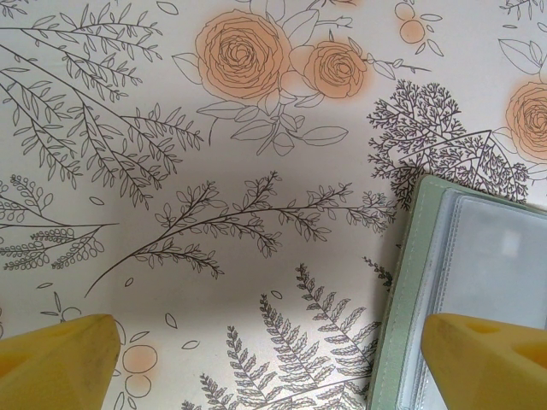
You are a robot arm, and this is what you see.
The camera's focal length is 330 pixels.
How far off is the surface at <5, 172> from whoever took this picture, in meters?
Approx. 0.124 meters.
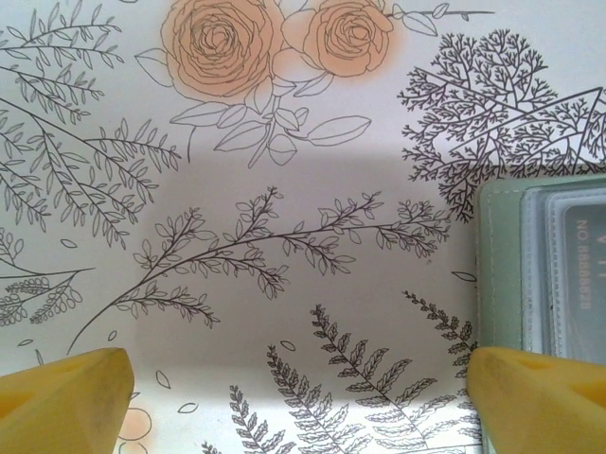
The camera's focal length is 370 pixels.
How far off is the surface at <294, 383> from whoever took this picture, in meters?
Approx. 0.118 meters.
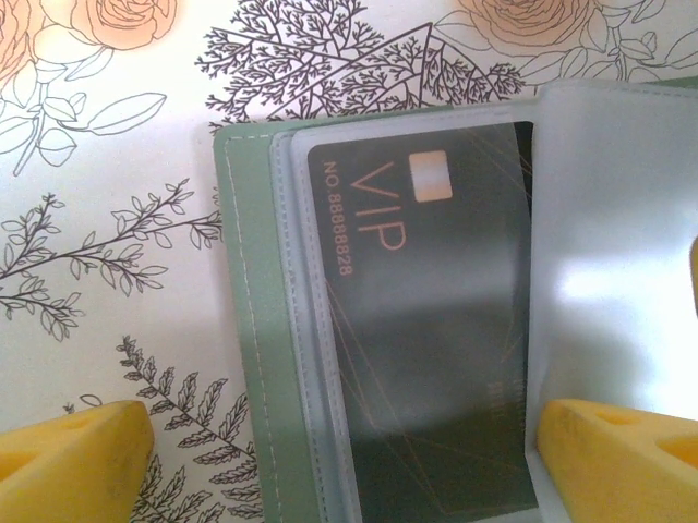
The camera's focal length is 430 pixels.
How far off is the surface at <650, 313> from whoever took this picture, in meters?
Approx. 0.088 meters.
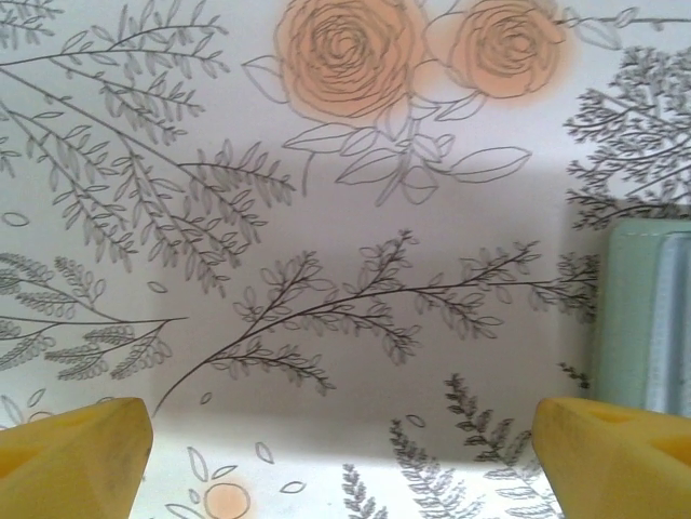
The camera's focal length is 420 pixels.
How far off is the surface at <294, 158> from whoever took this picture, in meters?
Approx. 0.114 meters.
